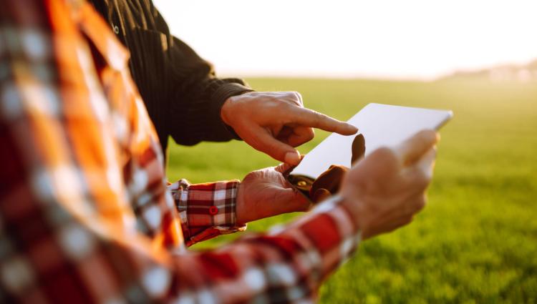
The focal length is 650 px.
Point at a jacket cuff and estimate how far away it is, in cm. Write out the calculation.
Position in the image: (222, 99)
Opposite edges: (223, 126), (230, 82)
Apparent size = sqrt((230 - 223)**2 + (126 - 82)**2) = 45 px
Physical size ~ 7.0 cm
Distance = focal length * physical size / apparent size = 650 * 7.0 / 45 = 101.1 cm
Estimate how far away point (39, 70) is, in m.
0.51
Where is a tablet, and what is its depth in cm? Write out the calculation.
Position in the image: (372, 132)
Opposite edges: (289, 174), (450, 111)
Apparent size = sqrt((450 - 289)**2 + (174 - 111)**2) = 173 px
Physical size ~ 22.9 cm
Distance = focal length * physical size / apparent size = 650 * 22.9 / 173 = 86.0 cm
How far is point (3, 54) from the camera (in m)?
0.50
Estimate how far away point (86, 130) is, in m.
0.51
